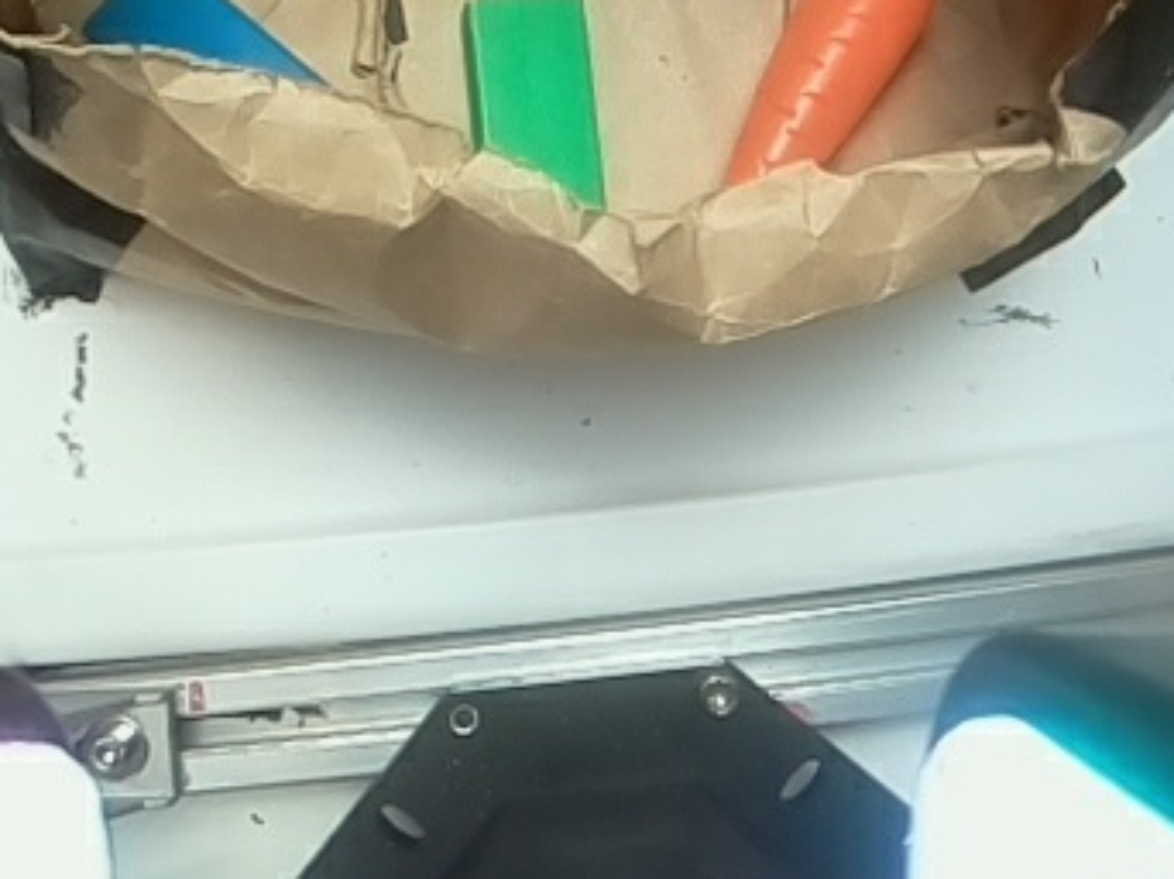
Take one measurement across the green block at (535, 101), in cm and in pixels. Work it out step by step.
Real span ~ 3.0 cm
Opposite edges: (471, 109), (590, 96)
Span in pixels = sqrt((590 - 471)**2 + (109 - 96)**2) = 120 px
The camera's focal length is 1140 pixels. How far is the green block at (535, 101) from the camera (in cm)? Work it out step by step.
Depth = focal length * real span / span in pixels = 1140 * 3.0 / 120 = 28.5 cm
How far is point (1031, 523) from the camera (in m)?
0.29
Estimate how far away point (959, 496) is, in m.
0.29
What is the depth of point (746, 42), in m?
0.29
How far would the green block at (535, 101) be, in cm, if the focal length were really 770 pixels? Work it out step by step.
Depth = focal length * real span / span in pixels = 770 * 3.0 / 120 = 19.2 cm
